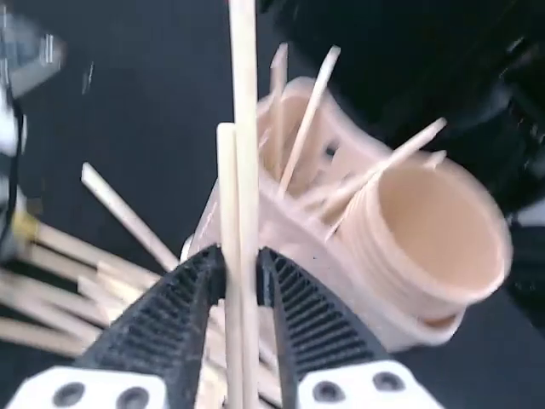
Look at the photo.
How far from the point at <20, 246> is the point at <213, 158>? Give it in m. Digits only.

0.172

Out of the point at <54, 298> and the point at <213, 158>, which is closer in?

point at <54, 298>

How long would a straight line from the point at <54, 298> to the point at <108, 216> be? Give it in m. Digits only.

0.071

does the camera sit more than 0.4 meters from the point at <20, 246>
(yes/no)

No

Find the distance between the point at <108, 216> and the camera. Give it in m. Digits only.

0.309

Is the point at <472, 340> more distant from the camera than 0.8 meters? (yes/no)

No

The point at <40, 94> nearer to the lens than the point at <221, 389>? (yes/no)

No

